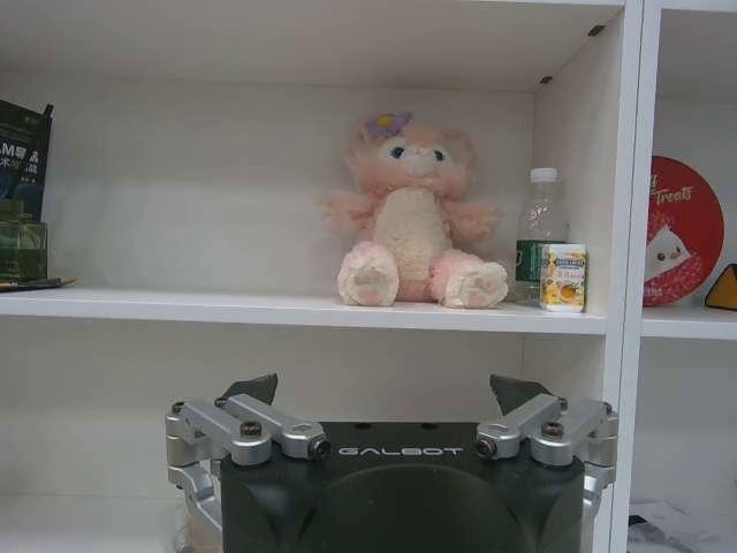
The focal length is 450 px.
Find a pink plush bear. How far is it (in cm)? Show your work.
Position in the image: (408, 216)
Opposite edges: (333, 226), (483, 204)
Apparent size = sqrt((483 - 333)^2 + (226 - 204)^2) = 152 px
Real size: about 20.7 cm
Distance = focal length * real size / apparent size = 450 * 20.7 / 152 = 61.3 cm
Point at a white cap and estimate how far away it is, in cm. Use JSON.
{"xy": [544, 173], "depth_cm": 57.7}
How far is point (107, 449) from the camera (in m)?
0.726
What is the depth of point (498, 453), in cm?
12.5
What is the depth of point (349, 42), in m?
0.560
